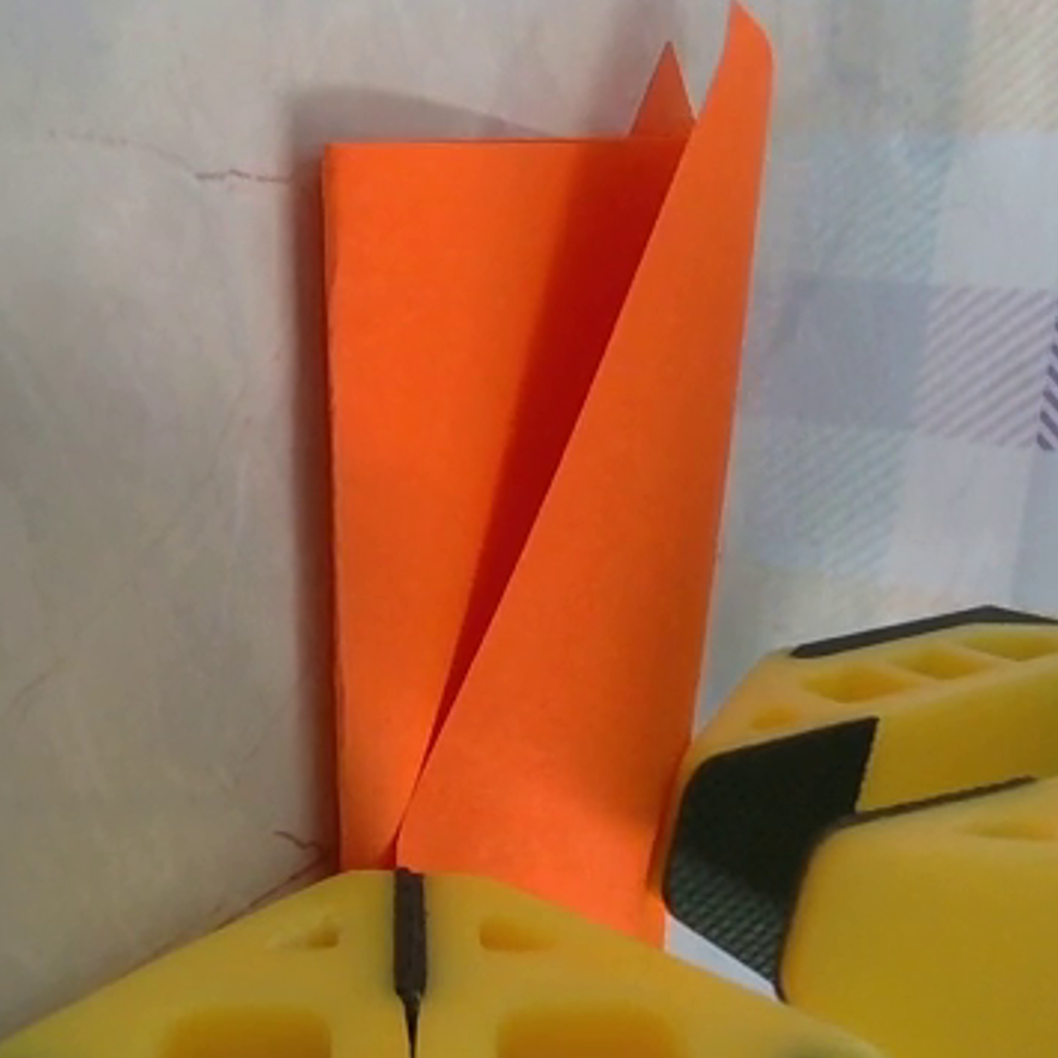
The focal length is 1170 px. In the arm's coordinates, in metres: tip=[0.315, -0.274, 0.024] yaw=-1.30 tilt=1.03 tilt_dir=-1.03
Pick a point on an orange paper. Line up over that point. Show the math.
Orange paper: pixel (534, 299)
Where the gripper would land: (329, 911)
Error right in the picture ≈ 0.023 m
Error up in the picture ≈ 0.050 m
Picture right, in the arm's axes = (cos(yaw), sin(yaw)) = (cos(-1.30), sin(-1.30)) = (0.267, -0.964)
Picture up, in the arm's axes = (-sin(yaw), cos(yaw)) = (0.964, 0.267)
Move = error right × picture right + error up × picture up = 0.023 × (0.267, -0.964) + 0.050 × (0.964, 0.267) = (0.054, -0.009) m
New position = tip + move = (0.315, -0.274) + (0.054, -0.009) = (0.369, -0.283) m
Length of the move = √(0.054² + (-0.009)²) = 0.055 m
Lined up already (within 0.02 m)? 0.055 ≥ 0.02, so no
